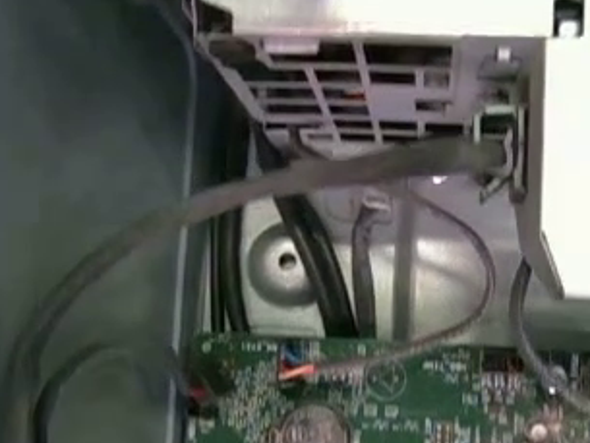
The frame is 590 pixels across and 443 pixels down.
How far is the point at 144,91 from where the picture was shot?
0.684 ft

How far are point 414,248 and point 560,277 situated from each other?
0.10 metres

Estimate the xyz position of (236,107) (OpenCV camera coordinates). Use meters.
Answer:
(-0.019, -0.037, 0.262)

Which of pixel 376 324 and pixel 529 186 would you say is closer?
pixel 529 186

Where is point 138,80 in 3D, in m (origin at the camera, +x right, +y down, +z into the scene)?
(-0.039, -0.035, 0.204)

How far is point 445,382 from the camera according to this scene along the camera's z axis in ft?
0.73

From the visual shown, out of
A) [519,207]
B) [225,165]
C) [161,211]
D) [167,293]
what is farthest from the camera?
[225,165]

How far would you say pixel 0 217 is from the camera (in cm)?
14.2

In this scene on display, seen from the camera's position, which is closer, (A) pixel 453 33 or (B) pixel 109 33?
(A) pixel 453 33

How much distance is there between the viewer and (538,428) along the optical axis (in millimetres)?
205

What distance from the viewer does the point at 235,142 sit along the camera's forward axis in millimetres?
262

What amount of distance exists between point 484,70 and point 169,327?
0.380 ft

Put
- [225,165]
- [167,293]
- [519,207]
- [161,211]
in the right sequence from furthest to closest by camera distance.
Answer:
[225,165]
[167,293]
[519,207]
[161,211]

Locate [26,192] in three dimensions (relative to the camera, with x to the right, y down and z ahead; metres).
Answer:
(-0.050, -0.005, 0.151)

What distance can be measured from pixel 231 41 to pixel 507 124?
6.4 cm

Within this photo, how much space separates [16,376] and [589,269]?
0.351 feet

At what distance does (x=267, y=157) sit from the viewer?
0.26 m

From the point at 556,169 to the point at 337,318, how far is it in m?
0.11

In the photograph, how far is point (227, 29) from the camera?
0.565ft

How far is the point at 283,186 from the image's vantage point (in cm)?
15.3

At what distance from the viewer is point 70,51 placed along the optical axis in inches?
6.60

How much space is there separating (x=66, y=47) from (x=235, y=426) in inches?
4.73

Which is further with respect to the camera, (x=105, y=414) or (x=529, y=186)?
(x=105, y=414)
